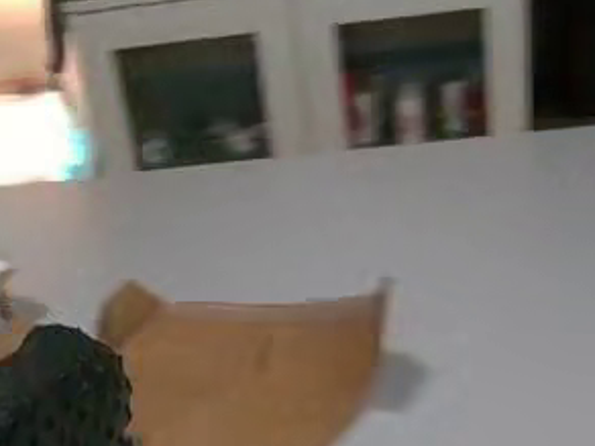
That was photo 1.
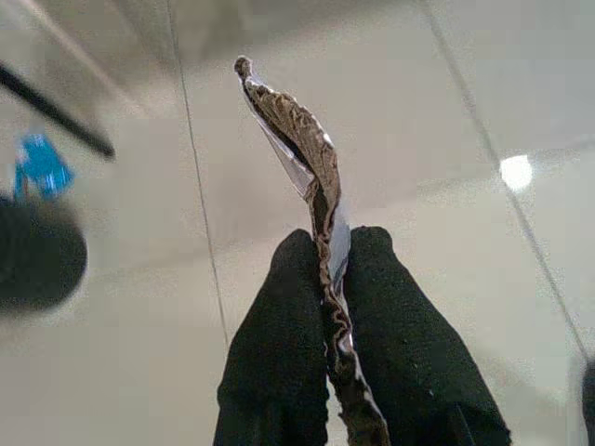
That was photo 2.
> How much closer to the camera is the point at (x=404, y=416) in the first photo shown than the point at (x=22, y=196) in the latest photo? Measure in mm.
429 millimeters
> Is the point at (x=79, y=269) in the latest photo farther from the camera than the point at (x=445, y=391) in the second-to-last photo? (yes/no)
Yes
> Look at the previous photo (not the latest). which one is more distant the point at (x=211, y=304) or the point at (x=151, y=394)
The point at (x=211, y=304)
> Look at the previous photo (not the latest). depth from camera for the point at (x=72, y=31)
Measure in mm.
1246 millimeters
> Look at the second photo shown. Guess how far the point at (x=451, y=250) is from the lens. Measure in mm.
595 millimeters
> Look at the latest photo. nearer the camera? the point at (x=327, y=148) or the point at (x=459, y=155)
The point at (x=327, y=148)
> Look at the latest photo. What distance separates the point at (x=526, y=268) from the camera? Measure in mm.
573 millimeters
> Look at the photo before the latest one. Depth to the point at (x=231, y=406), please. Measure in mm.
353 millimeters
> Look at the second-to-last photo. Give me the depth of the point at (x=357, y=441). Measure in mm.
322 millimeters
